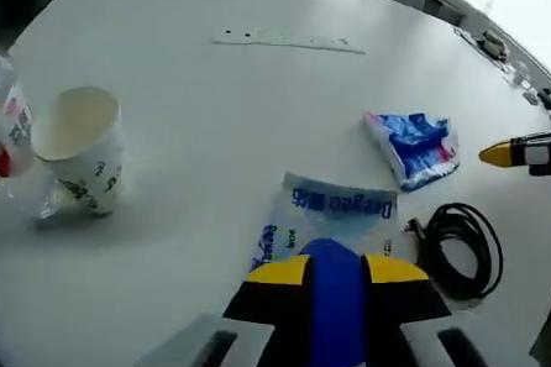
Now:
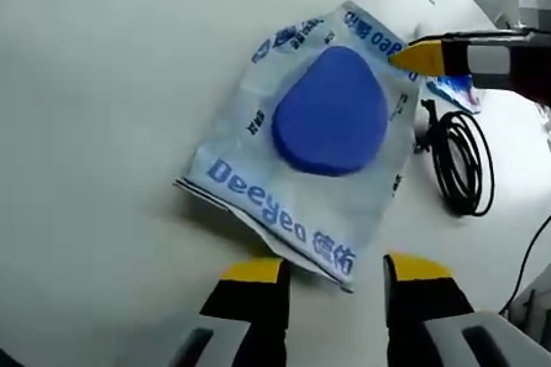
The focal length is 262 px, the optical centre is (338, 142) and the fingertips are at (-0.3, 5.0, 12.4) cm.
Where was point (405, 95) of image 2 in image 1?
[388, 242]
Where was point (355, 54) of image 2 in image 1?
[329, 243]
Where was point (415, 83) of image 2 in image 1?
[391, 217]
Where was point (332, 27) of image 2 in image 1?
[289, 225]
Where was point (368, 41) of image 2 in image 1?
[328, 209]
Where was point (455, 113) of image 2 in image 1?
[445, 207]
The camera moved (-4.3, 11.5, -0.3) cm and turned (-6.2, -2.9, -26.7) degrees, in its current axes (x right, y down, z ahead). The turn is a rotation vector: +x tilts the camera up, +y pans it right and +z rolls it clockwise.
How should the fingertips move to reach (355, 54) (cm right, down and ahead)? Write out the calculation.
Same point in image 1: (329, 243)
Lens distortion: small
Corrected for the turn = (329, 243) rotated by (6.2, 2.9, 26.7) degrees = (305, 201)
Shift in y = 201 − 54 = 147 px
Pixels from centre = 201 − 142 = 59 px
Depth = (focal length × move down − pixels from centre × move ahead) ÷ shift = (262 × 11.5 − 59 × (-0.3)) ÷ 147 = (3013 − (-17.7)) ÷ 147 = 3030.7 ÷ 147 = 20.6 cm
Right of the camera ≈ 1.4 cm
Down from the camera ≈ -7.2 cm
Offset = (right, down, depth) − fingertips = (1.4, -7.2, 20.6) − (-0.3, 5.0, 12.4) = (1.7, -12.2, 8.2) cm
Would the fingertips close on that exact spot? no
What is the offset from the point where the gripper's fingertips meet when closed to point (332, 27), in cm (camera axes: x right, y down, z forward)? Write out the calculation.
Same point in image 1: (289, 225)
Lens distortion: too large to triangulate
Depth by eye ≈ 20.1 cm
Right of the camera ≈ -0.4 cm
Down from the camera ≈ -9.5 cm
Offset = (right, down, depth) − fingertips = (-0.4, -9.5, 20.1) − (-0.3, 5.0, 12.4) = (-0.1, -14.5, 7.7) cm
Would the fingertips close on that exact spot? no
